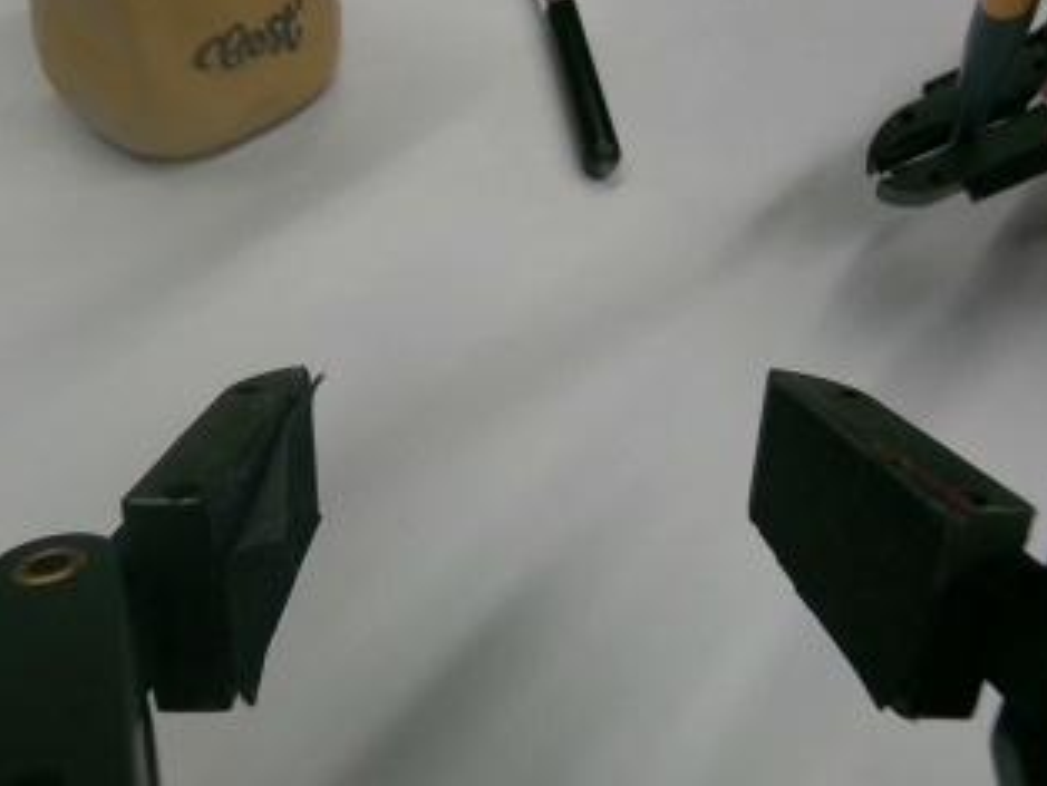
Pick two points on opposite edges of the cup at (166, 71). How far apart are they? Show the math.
True span ≈ 7.7 cm
Opposite edges: (45, 71), (332, 71)
Apparent span = 332 − 45 = 287 px
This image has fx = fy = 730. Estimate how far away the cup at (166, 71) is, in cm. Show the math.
Distance from the camera = focal length × true span / apparent span = 730 × 7.7 / 287 = 19.6 cm
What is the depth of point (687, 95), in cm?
24.6
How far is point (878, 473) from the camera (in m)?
0.076
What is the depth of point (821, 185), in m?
0.229
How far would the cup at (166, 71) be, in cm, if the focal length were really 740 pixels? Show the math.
Distance from the camera = focal length × true span / apparent span = 740 × 7.7 / 287 = 19.9 cm
